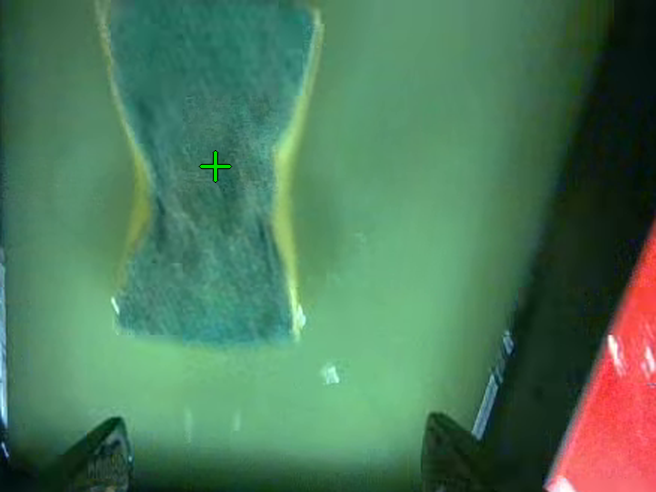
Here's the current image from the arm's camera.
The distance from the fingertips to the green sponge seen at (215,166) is 0.072 metres.
